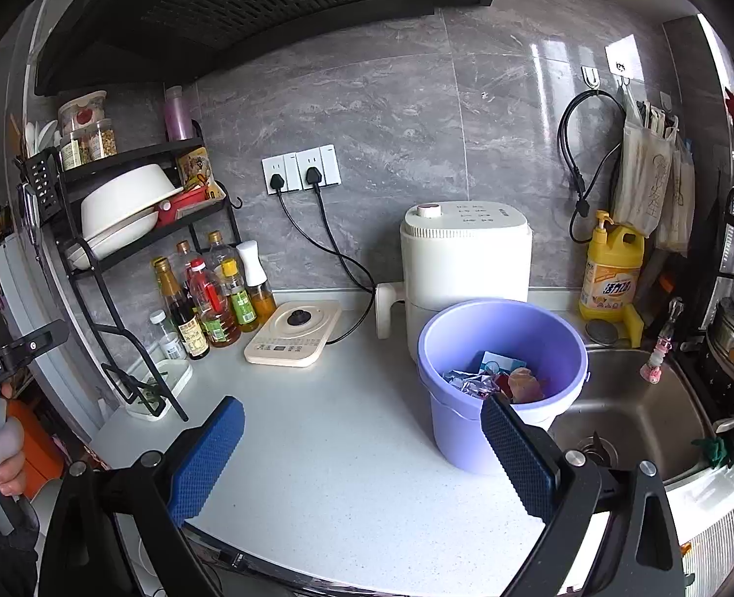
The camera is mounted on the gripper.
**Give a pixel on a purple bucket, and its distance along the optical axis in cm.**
(501,381), 33.2 centimeters

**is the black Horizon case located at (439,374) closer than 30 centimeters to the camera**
I'd need a view that shows the black Horizon case, and this one doesn't.

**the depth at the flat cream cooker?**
About 62.1 centimeters.

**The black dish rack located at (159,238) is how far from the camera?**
Looks like 45.2 centimeters.

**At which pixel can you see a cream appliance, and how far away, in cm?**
(464,263), 38.3 centimeters

